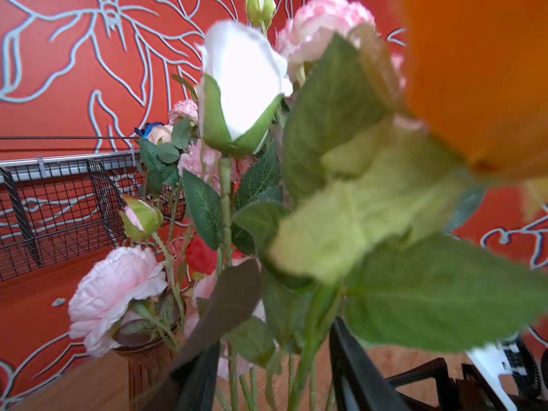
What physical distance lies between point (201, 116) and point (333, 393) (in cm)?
12.0

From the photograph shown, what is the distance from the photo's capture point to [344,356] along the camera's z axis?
0.234ft

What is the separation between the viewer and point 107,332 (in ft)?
0.526

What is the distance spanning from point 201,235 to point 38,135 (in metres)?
0.467

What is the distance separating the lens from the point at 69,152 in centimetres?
43.0

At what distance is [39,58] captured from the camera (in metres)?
0.375

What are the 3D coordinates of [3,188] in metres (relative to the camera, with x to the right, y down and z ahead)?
(-0.436, -0.025, 0.367)

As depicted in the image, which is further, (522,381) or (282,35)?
(522,381)

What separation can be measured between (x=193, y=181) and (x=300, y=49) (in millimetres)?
99

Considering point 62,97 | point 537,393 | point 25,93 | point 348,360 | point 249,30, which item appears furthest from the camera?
point 62,97

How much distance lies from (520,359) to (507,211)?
365 millimetres

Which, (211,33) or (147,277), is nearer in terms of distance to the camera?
(211,33)

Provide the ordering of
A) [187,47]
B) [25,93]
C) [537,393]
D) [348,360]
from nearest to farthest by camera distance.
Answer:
[348,360] → [537,393] → [25,93] → [187,47]

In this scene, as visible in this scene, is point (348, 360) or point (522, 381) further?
point (522, 381)

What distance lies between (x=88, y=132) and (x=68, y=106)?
1.94 inches

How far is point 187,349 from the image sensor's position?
76mm

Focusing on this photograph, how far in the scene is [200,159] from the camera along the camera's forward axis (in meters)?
0.262

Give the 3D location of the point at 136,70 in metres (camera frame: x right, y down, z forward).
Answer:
(-0.300, -0.276, 0.491)

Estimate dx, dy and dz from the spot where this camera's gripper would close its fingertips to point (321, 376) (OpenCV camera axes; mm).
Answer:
(51, 118, 148)

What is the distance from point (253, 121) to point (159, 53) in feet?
1.828

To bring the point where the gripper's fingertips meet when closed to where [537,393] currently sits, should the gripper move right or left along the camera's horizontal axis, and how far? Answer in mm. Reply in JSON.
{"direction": "right", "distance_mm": 240}

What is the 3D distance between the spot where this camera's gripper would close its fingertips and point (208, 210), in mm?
70

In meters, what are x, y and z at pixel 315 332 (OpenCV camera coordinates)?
(0.016, 0.044, 0.088)

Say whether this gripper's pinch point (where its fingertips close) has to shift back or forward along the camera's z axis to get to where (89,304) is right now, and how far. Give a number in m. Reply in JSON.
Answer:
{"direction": "forward", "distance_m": 0.064}

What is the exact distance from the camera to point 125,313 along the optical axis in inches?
6.65

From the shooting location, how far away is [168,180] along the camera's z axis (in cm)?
37.1

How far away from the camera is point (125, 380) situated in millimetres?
463
